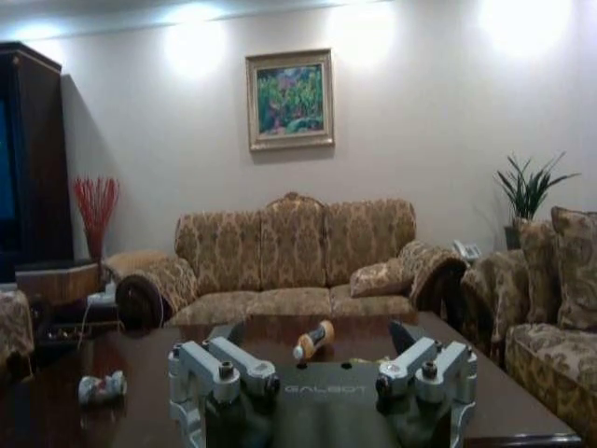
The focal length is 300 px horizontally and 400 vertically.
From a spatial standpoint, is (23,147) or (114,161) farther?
(114,161)

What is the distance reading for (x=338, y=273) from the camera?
2.437 meters

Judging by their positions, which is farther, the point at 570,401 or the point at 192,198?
the point at 192,198

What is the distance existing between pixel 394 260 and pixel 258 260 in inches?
42.37

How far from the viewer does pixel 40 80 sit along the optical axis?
8.621 feet

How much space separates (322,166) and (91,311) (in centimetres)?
199.9

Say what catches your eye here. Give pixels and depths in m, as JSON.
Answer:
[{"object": "table", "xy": [522, 411], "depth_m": 0.747}, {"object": "brown bottle", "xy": [313, 338], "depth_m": 1.094}]

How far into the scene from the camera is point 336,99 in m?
2.783

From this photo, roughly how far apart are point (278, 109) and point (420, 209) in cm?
148.9

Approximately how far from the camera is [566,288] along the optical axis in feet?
4.395

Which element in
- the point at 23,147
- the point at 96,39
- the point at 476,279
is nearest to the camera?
the point at 476,279

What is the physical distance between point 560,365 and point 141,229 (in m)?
3.102

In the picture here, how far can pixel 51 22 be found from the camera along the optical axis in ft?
9.429

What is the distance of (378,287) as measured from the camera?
1985 mm

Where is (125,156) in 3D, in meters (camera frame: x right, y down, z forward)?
(-1.688, -0.532, 2.886)

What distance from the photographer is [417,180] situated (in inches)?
108.83

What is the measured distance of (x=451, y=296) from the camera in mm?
1875

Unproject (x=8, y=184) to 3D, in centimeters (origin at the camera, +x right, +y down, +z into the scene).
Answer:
(-244.9, -28.9, 251.7)
